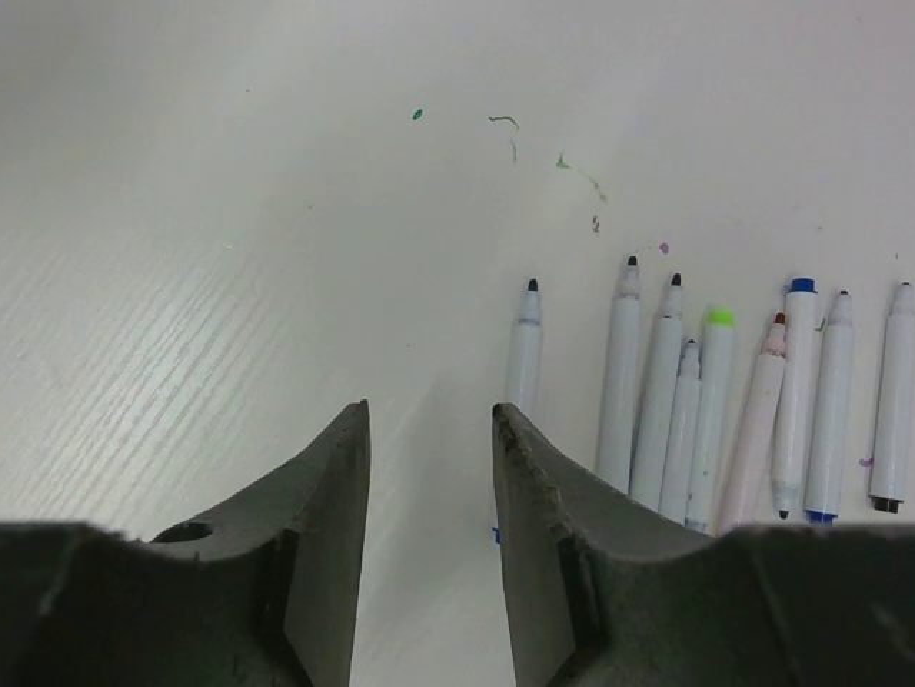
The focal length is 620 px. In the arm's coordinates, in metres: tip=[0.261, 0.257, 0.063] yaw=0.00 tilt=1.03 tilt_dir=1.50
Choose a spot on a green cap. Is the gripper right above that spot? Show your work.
Green cap: at (719, 315)
Where the gripper would land: (411, 419)
Offset right in the image ≈ 0.107 m
Offset up in the image ≈ 0.037 m
Image right, in the arm's axes = (cos(yaw), sin(yaw)) = (cos(0.00), sin(0.00)) = (1.000, 0.000)
Image up, in the arm's axes = (-sin(yaw), cos(yaw)) = (0.000, 1.000)
Move = offset right · image right + offset up · image up = 0.107 · (1.000, 0.000) + 0.037 · (0.000, 1.000) = (0.107, 0.037) m
Goal = tip + move = (0.261, 0.257) + (0.107, 0.037) = (0.368, 0.294) m
Length of the move = √(0.107² + 0.037²) = 0.113 m
Lined up (within 0.02 m)? 0.113 ≥ 0.02, so no
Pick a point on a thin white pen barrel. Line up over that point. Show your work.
Thin white pen barrel: at (669, 328)
Where the gripper would land: (411, 419)
Offset right in the image ≈ 0.088 m
Offset up in the image ≈ 0.032 m
Image right, in the arm's axes = (cos(yaw), sin(yaw)) = (cos(0.00), sin(0.00)) = (1.000, 0.000)
Image up, in the arm's axes = (-sin(yaw), cos(yaw)) = (0.000, 1.000)
Move = offset right · image right + offset up · image up = 0.088 · (1.000, 0.000) + 0.032 · (0.000, 1.000) = (0.088, 0.032) m
Goal = tip + move = (0.261, 0.257) + (0.088, 0.032) = (0.349, 0.289) m
Length of the move = √(0.088² + 0.032²) = 0.094 m
Lined up to begin with (within 0.02 m)? 0.094 ≥ 0.02, so no
